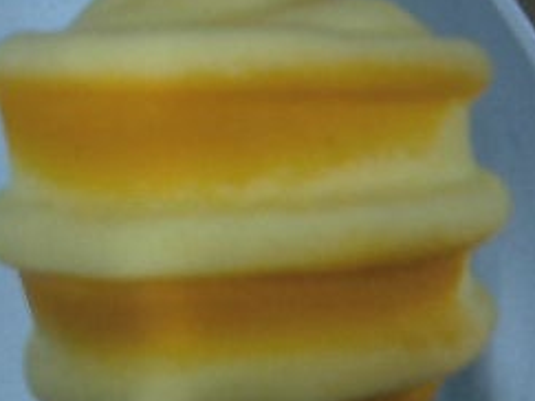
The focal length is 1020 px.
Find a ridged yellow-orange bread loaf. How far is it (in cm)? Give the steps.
Location: (247, 206)
Opposite edges: (0, 120), (467, 362)
Apparent size = √((467 − 0)² + (362 − 120)²) = 526 px
Actual size ≈ 5.7 cm
Distance from the camera = focal length × actual size / apparent size = 1020 × 5.7 / 526 = 11.1 cm
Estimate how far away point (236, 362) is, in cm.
10.2
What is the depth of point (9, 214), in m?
0.110
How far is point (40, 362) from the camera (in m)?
0.112
